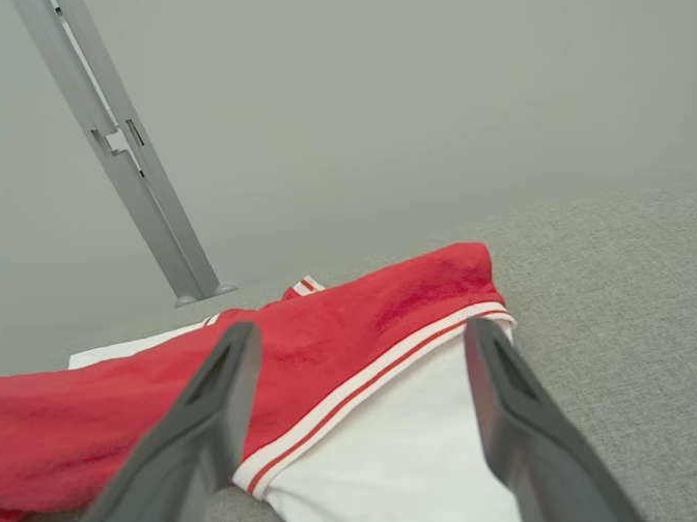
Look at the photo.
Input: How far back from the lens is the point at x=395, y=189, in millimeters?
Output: About 723 mm from the camera.
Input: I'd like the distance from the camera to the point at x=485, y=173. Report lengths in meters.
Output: It's 0.719 m away.
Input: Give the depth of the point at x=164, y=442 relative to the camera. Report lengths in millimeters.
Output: Close to 76 mm.
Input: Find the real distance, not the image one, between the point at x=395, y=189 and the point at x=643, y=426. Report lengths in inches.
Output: roughly 21.3 in
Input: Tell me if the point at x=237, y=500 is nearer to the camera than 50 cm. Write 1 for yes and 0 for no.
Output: 1
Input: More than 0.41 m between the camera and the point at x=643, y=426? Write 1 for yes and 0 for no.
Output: 0
